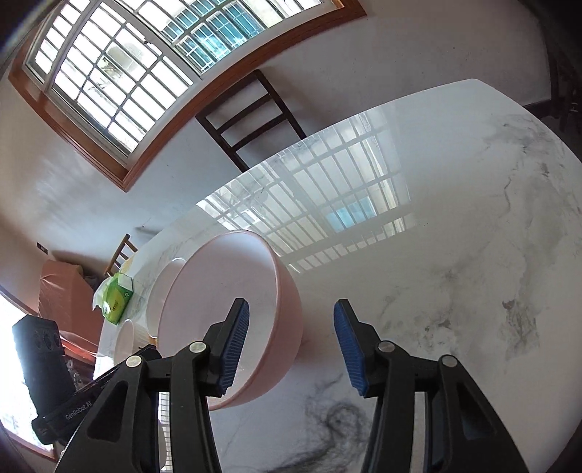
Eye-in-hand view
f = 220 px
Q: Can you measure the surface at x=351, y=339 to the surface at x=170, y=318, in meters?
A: 0.183 m
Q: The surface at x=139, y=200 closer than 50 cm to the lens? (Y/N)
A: N
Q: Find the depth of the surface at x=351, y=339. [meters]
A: 0.084 m
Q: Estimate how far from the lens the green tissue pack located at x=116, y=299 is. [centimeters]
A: 47.6 cm
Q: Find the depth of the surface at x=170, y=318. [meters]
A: 0.191 m
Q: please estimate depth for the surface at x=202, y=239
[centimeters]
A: 39.7 cm
